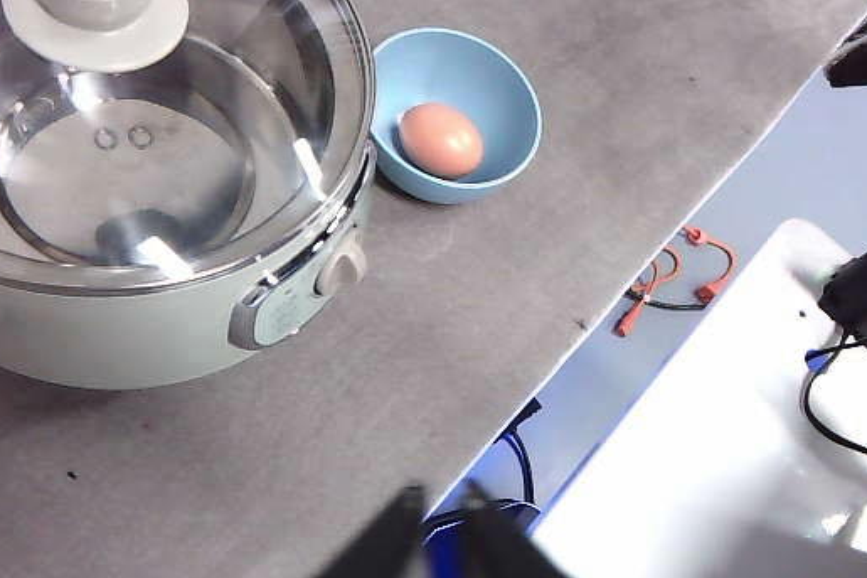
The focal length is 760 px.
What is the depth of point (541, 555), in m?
0.100
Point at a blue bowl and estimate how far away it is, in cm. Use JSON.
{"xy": [455, 69], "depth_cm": 51.9}
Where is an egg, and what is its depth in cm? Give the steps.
Position in the image: (440, 137)
Opposite edges: (401, 140), (482, 140)
Size in the image = 482 - 401 = 81 px
Real size ≈ 5.3 cm
Depth = focal length * real size / size in the image = 760 * 5.3 / 81 = 49.7 cm
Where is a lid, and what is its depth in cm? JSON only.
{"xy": [51, 176], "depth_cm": 40.7}
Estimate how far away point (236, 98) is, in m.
0.446
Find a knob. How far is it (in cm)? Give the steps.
Position in the image: (342, 272)
Opposite edges: (324, 296), (361, 247)
Size in the image = sqrt((361 - 324)^2 + (296 - 247)^2) = 61 px
Real size ≈ 3.2 cm
Depth = focal length * real size / size in the image = 760 * 3.2 / 61 = 39.9 cm
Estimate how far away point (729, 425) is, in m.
0.514
